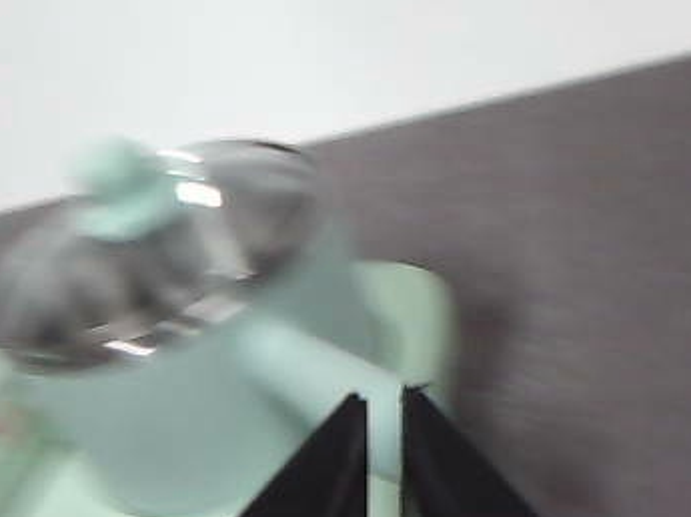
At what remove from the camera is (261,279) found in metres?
0.347

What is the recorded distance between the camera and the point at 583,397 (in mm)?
434

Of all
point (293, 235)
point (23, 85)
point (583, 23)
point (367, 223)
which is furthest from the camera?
point (23, 85)

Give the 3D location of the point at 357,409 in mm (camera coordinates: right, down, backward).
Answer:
(2, 19, -114)

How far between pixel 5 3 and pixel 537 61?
0.486m

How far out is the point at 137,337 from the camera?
1.100ft

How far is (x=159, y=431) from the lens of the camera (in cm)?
35.4

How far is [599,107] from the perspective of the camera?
69.2cm

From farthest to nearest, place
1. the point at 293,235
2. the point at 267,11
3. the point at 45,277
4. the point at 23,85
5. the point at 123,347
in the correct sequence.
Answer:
the point at 23,85 → the point at 267,11 → the point at 45,277 → the point at 293,235 → the point at 123,347

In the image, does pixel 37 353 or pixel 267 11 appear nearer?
pixel 37 353

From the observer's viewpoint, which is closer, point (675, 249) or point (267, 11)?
point (675, 249)

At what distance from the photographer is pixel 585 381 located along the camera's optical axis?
0.442 metres

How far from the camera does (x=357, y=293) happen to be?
39.7 cm

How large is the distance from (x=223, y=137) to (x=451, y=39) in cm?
24.4

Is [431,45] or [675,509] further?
[431,45]

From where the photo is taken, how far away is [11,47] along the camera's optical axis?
33.75 inches

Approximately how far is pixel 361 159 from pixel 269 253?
0.417 meters

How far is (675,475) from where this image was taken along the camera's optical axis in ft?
1.238

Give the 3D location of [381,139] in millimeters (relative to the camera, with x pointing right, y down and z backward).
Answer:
(32, -105, -784)

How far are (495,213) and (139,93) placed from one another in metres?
0.407

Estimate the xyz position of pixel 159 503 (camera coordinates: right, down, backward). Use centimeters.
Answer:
(-7.5, 9.9, -37.8)

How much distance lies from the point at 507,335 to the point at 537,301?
3.1 cm

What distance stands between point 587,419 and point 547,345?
0.199ft
